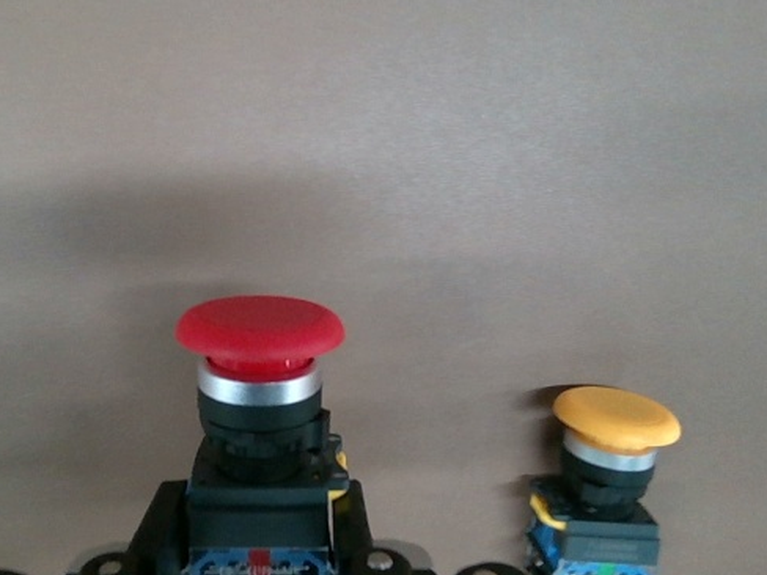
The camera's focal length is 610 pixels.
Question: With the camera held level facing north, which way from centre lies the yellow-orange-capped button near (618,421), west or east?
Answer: east

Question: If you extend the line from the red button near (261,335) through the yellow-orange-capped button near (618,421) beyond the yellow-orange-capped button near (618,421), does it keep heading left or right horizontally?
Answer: right

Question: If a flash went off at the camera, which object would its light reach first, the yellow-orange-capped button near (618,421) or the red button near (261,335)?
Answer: the red button

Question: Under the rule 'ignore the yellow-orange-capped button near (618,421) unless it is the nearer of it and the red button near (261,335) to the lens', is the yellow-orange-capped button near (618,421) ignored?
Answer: yes

